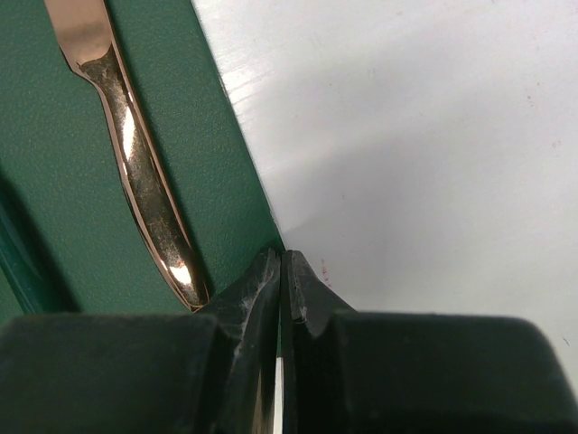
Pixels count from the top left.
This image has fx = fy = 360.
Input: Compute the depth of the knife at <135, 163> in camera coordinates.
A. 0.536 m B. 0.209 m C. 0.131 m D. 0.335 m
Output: C
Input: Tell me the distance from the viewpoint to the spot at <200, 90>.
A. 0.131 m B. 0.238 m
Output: A
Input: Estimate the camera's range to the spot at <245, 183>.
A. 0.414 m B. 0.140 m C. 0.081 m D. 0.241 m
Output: B
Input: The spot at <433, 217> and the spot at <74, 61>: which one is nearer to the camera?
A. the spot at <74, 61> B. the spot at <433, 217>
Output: A
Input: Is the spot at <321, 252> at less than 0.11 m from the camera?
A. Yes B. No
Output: B
